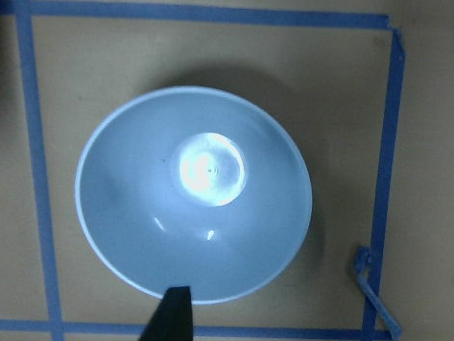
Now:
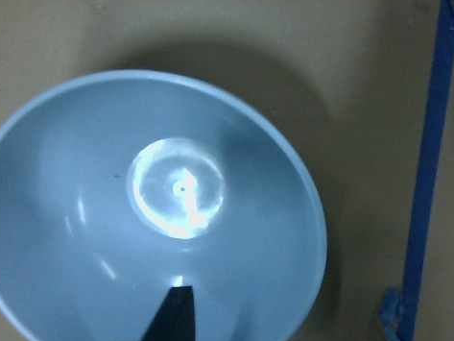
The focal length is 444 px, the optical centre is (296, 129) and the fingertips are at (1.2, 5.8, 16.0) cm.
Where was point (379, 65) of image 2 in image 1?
[351, 83]
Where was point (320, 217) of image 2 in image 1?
[309, 191]
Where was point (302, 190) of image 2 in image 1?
[298, 171]
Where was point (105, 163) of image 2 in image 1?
[157, 151]
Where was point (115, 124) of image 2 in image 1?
[167, 123]
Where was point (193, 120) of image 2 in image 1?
[221, 121]
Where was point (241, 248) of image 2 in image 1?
[253, 212]
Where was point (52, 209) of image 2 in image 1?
[122, 183]
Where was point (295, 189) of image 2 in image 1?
[292, 170]
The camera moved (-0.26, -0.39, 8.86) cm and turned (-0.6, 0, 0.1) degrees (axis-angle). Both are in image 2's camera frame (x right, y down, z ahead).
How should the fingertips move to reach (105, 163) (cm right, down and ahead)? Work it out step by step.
Same point in image 1: (157, 151)
Lens distortion: small
Corrected for the turn = (157, 151) rotated by (0.6, 0, -0.1) degrees = (157, 147)
Parallax in x = 157 − 105 = 52 px
Pixels from centre = 157 − 296 = -139 px
Depth = (focal length × move right − pixels from centre × move ahead) / parallax = (444 × (-0.26) − (-139) × 8.86) / 52 = (-115.44 − (-1231.54)) / 52 = 1116.1 / 52 = 21.5 cm
Right of the camera = (x − centre x) × depth / focal length = (105 − 296) × 21.5 / 444 = -9.2 cm
Down from the camera = (y − centre y) × depth / focal length = (163 − 129) × 21.5 / 444 = 1.6 cm
Offset = (right, down, depth) − fingertips = (-9.2, 1.6, 21.5) − (1.2, 5.8, 16.0) = (-10.4, -4.2, 5.5) cm
Between the fingers? no
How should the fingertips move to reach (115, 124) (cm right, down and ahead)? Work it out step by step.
Same point in image 1: (167, 123)
Lens distortion: small
Corrected for the turn = (167, 123) rotated by (0.6, 0, -0.1) degrees = (167, 119)
Parallax in x = 167 − 115 = 52 px
Pixels from centre = 167 − 296 = -129 px
Depth = (focal length × move right − pixels from centre × move ahead) / parallax = (444 × (-0.26) − (-129) × 8.86) / 52 = (-115.44 − (-1142.94)) / 52 = 1027.5 / 52 = 19.8 cm
Right of the camera = (x − centre x) × depth / focal length = (115 − 296) × 19.8 / 444 = -8.1 cm
Down from the camera = (y − centre y) × depth / focal length = (124 − 129) × 19.8 / 444 = -0.2 cm
Offset = (right, down, depth) − fingertips = (-8.1, -0.2, 19.8) − (1.2, 5.8, 16.0) = (-9.3, -6.0, 3.8) cm
Between the fingers? no
